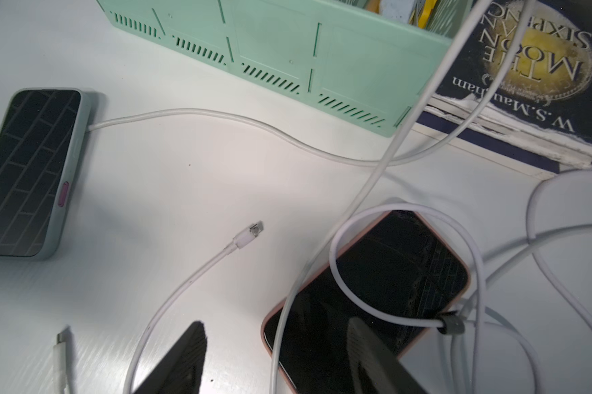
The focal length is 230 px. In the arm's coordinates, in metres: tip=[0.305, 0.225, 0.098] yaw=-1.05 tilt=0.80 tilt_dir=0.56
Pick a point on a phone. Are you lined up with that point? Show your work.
Phone: pixel (20, 206)
Going straight down, the gripper lands at: (276, 309)
Gap right in the picture ≈ -0.218 m
Gap up in the picture ≈ 0.074 m
Picture right, in the arm's axes = (cos(yaw), sin(yaw)) = (cos(-1.05), sin(-1.05)) = (0.498, -0.867)
Picture up, in the arm's axes = (-sin(yaw), cos(yaw)) = (0.867, 0.498)
Move = gap right · picture right + gap up · picture up = -0.218 · (0.498, -0.867) + 0.074 · (0.867, 0.498) = (-0.044, 0.226) m
New position = tip + move = (0.305, 0.225) + (-0.044, 0.226) = (0.261, 0.451) m
Distance to move = √((-0.044)² + 0.226²) = 0.230 m
Lined up (within 0.02 m)? 0.230 ≥ 0.02, so no
